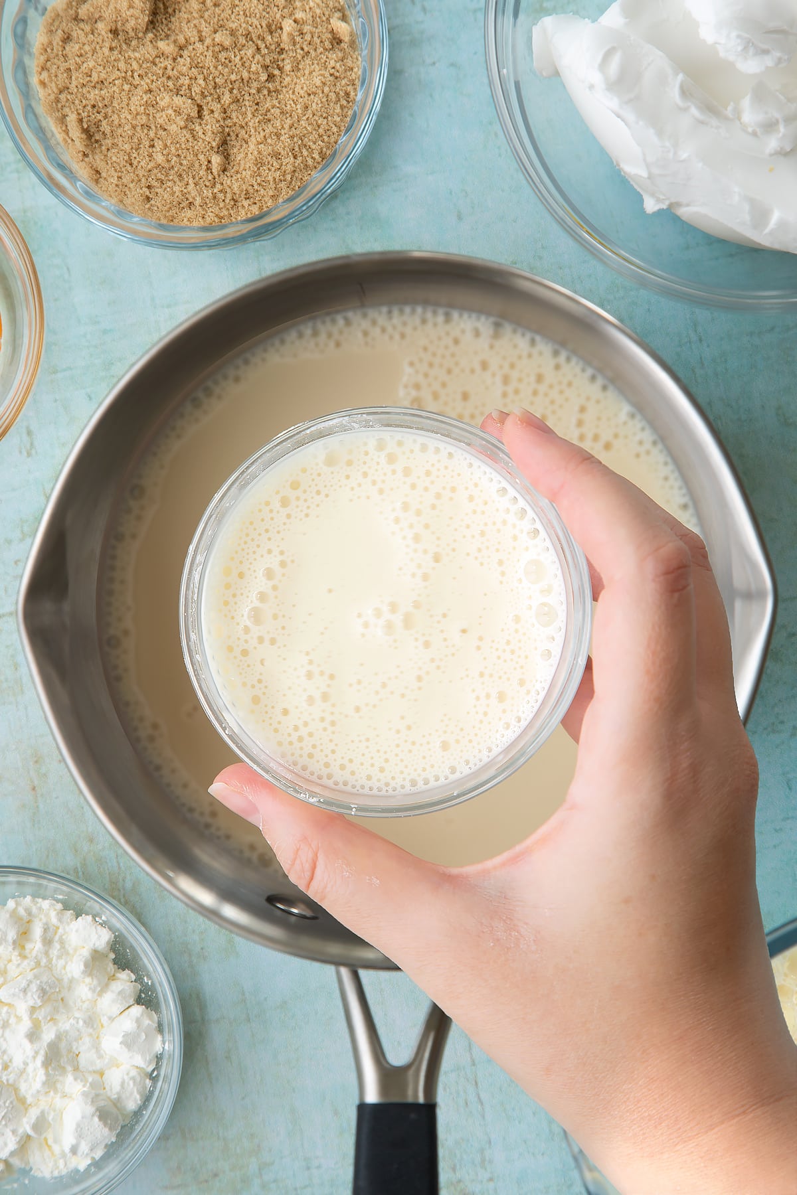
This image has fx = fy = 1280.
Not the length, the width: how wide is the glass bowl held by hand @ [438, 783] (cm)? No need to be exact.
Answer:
9 cm
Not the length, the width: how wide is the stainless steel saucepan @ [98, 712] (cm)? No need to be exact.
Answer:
19 cm
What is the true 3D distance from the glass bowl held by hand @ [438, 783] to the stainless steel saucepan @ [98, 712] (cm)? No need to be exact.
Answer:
10 cm
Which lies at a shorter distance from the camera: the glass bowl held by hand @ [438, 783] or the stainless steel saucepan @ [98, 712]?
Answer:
the glass bowl held by hand
